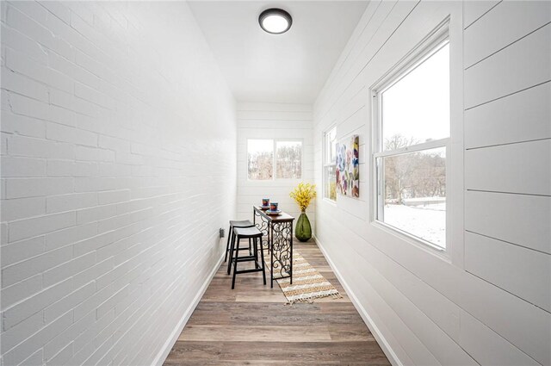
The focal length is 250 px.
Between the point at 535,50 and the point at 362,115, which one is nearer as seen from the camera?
the point at 535,50

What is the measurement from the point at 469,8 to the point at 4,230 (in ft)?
5.92

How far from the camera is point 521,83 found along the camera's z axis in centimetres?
81

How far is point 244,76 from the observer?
141 inches

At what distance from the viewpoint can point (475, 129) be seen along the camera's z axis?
994 mm

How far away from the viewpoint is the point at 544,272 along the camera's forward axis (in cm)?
74

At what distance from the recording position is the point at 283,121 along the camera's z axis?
16.1 ft

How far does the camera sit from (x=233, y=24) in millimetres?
2371

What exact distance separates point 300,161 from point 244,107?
155 centimetres

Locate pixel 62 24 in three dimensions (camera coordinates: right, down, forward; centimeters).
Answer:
(-74, -55, 85)

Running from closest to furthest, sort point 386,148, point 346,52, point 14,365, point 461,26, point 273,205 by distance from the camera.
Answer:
point 14,365 → point 461,26 → point 386,148 → point 346,52 → point 273,205

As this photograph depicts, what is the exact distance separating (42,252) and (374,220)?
2.00 meters

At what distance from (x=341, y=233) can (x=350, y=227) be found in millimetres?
383

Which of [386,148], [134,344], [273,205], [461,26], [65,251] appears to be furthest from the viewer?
[273,205]

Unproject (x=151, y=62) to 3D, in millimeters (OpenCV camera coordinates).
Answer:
(-754, -735, 1500)

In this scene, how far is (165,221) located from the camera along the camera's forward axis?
5.52 ft

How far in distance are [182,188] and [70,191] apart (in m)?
1.12

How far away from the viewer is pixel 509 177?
2.80ft

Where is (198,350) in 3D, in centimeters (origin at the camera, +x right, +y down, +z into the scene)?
(-55, 121, 177)

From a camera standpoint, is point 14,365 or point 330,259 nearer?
point 14,365

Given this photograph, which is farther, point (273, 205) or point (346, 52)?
point (273, 205)

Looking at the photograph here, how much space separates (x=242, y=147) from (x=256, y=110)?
0.79 m

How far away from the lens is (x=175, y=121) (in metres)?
1.84
